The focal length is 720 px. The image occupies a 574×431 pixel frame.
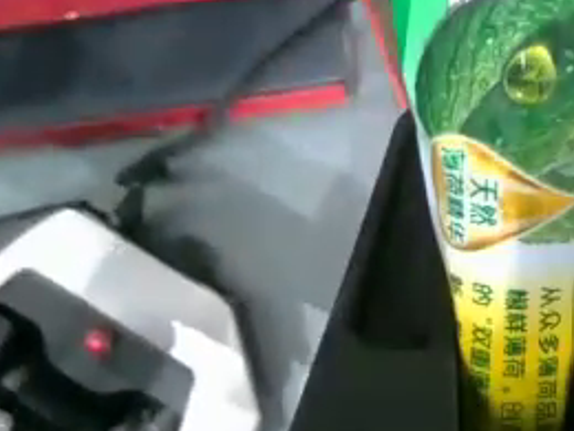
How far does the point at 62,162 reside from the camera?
3.699 feet

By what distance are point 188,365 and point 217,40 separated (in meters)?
0.439

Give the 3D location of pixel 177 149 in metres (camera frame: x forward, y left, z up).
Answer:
(1.130, 0.156, 0.100)

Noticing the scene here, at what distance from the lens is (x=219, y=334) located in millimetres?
958

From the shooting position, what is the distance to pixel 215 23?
3.415 ft

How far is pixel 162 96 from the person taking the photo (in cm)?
106.3

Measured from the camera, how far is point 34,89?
3.555 feet

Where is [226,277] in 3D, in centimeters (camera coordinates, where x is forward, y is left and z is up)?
(114.2, 8.4, -9.1)

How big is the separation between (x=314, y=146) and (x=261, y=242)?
164 mm

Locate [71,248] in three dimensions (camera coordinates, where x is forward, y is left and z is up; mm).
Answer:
(938, 247, -37)

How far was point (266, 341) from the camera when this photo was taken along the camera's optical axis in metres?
1.144

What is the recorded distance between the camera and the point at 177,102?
41.75 inches

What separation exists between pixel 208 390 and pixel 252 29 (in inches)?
19.10

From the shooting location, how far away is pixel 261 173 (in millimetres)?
1125

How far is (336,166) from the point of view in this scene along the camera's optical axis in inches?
43.96

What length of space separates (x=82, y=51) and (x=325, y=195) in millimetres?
396
